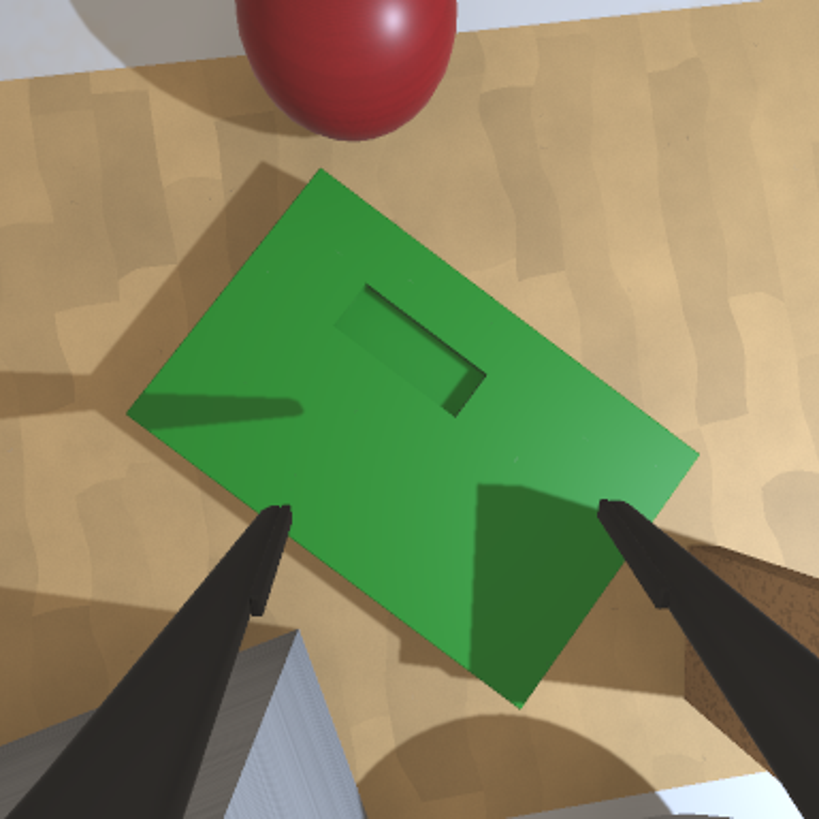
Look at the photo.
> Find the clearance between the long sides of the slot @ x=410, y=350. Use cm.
approximately 1.8 cm
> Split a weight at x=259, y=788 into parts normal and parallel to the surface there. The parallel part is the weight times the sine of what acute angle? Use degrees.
approximately 90 deg
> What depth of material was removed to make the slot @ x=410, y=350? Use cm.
approximately 0.5 cm
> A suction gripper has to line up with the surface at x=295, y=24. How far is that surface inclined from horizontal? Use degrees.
approximately 48 deg
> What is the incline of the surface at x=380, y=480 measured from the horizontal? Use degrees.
approximately 0 deg
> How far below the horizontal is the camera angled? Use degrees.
approximately 86 deg
